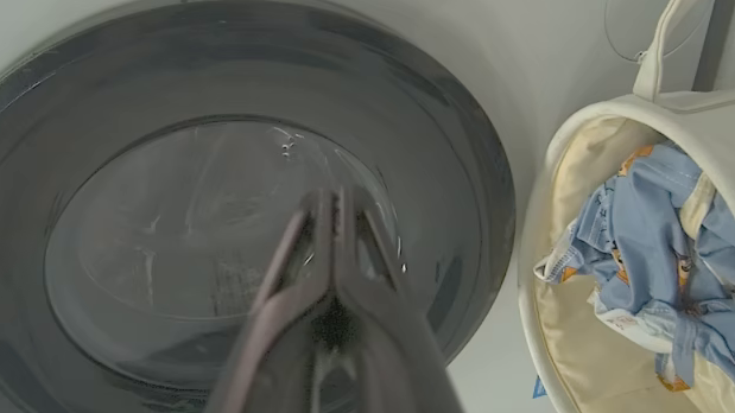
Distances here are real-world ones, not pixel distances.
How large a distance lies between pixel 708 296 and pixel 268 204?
34.7cm

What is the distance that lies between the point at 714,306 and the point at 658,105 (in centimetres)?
15.0

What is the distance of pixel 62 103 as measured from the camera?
1.170 feet

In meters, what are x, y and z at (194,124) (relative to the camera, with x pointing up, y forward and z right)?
(0.059, 0.409, -0.125)

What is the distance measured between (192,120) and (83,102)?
74 mm

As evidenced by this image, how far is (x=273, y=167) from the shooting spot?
0.500 metres

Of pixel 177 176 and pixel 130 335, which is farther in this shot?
pixel 130 335

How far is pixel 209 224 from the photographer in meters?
0.519

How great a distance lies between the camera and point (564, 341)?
0.591 m

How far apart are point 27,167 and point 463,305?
1.271 feet

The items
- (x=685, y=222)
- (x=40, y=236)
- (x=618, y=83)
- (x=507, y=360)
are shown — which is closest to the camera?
(x=685, y=222)

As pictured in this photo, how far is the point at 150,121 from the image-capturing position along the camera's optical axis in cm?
39.6

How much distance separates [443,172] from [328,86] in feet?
0.416

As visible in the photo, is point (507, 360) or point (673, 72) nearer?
point (673, 72)

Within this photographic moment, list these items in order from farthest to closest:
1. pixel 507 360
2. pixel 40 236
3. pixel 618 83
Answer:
pixel 507 360, pixel 618 83, pixel 40 236

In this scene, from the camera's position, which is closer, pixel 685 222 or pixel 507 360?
pixel 685 222

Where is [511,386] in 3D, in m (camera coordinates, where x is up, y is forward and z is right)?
(-0.211, 0.741, 0.169)

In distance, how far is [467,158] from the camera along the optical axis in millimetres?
468

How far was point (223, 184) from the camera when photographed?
0.497 m

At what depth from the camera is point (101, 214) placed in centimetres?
46.7

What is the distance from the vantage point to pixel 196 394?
0.600 meters

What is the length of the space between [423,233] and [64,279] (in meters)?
0.306

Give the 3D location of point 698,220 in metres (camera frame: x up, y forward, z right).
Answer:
(-0.008, 0.380, 0.207)
